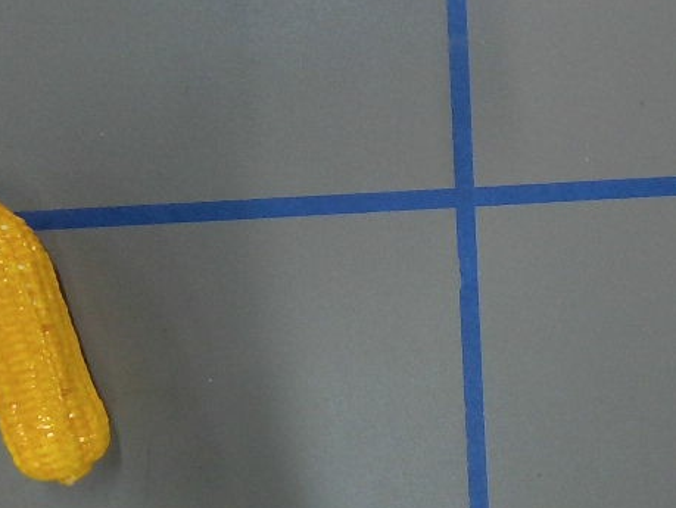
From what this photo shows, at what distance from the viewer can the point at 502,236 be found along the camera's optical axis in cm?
34.3

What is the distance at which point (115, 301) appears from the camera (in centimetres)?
34.6

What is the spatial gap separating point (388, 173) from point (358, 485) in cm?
16.1

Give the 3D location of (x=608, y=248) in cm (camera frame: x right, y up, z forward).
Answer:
(13.9, 0.3, 34.2)

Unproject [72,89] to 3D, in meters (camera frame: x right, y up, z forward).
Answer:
(-0.131, 0.082, 0.341)

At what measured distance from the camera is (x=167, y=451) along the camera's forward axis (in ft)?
1.152

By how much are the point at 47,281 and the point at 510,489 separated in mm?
251

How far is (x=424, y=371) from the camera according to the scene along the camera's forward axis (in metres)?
0.347

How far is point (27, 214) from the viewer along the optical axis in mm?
344

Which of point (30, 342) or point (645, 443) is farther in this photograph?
point (645, 443)

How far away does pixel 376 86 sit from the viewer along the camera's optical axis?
0.339 m

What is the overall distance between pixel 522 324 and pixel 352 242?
0.097 m

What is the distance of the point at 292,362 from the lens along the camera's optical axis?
34.8 centimetres

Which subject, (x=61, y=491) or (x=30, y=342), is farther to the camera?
(x=61, y=491)

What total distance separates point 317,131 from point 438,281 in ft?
0.319

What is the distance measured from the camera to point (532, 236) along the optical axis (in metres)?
0.342

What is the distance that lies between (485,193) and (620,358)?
4.36 inches

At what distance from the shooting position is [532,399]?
0.348 meters

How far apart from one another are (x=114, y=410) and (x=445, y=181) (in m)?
0.203

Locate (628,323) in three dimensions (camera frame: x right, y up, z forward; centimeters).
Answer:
(14.9, -3.6, 34.4)
